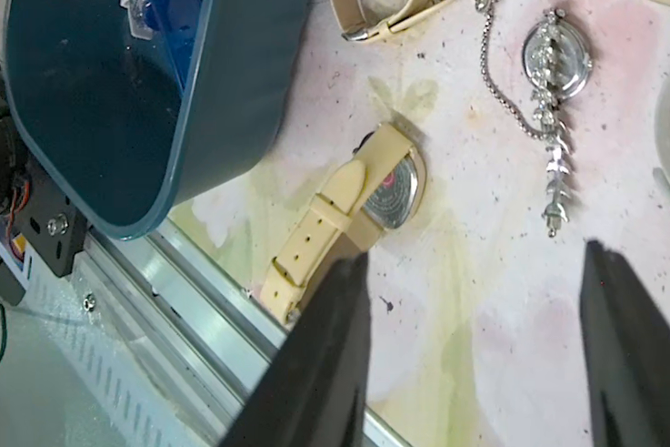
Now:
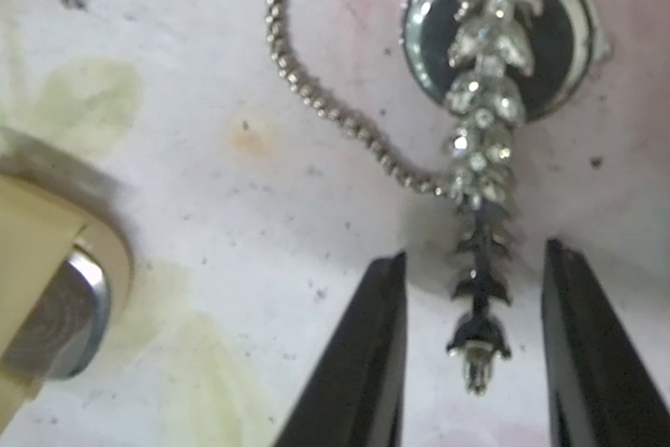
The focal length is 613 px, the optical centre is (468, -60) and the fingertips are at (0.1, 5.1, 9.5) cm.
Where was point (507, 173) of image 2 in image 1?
[563, 126]
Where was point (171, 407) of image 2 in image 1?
[432, 270]
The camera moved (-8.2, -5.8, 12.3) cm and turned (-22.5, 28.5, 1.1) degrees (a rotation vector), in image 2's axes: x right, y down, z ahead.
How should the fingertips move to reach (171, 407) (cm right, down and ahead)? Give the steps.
In image 1: (432, 270)
Lens distortion: small
Without the rotation = (432, 270) rotated by (22.5, -28.5, -1.1) degrees = (116, 29)
Parallax in y = 29 - 407 = -378 px
Pixels from centre = 29 - (-60) = 89 px
Depth = (focal length × move down - pixels from centre × move ahead) / parallax = (613 × (-5.8) - 89 × 12.3) / (-378) = (-3555.4 - 1094.7) / (-378) = -4650.1 / (-378) = 12.3 cm
Right of the camera ≈ -6.0 cm
Down from the camera ≈ 8.8 cm
Offset = (right, down, depth) - fingertips = (-6.0, 8.8, 12.3) - (0.1, 5.1, 9.5) = (-6.1, 3.7, 2.8) cm
Between the fingers? no
